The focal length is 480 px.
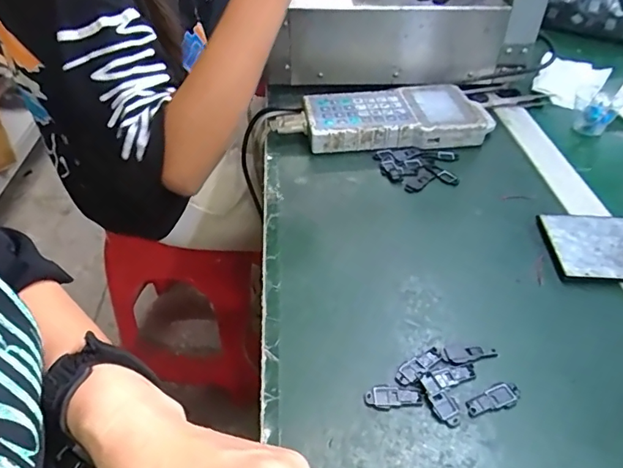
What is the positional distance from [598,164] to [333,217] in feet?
1.15

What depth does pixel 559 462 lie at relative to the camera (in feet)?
0.97

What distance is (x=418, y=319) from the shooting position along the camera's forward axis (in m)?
0.38

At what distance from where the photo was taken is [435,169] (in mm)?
526

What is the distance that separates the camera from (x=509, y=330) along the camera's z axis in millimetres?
368

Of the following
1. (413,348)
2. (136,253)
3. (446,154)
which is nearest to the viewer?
(413,348)

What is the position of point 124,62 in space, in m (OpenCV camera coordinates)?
(-0.205, -0.188, 0.532)

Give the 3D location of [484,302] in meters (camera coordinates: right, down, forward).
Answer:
(0.140, 0.056, 0.393)

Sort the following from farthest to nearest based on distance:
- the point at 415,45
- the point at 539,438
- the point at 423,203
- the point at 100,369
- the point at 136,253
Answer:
the point at 136,253 → the point at 415,45 → the point at 423,203 → the point at 539,438 → the point at 100,369

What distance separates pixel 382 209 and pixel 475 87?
0.835 feet

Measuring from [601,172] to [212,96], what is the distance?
18.67 inches

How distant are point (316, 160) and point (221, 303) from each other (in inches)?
18.14

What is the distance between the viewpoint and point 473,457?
0.989ft

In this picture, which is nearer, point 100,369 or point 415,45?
point 100,369

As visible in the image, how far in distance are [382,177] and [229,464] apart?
0.38 meters

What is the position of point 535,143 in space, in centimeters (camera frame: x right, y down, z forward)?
(26.5, -10.7, 57.3)

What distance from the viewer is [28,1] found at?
1.775 feet

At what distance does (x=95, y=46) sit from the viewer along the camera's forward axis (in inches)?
20.67

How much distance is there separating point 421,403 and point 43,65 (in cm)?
61.6

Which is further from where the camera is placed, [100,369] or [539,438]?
[539,438]

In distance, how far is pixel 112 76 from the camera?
20.82 inches

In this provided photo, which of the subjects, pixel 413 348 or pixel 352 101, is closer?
pixel 413 348

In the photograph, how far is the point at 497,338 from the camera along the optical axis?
362 mm
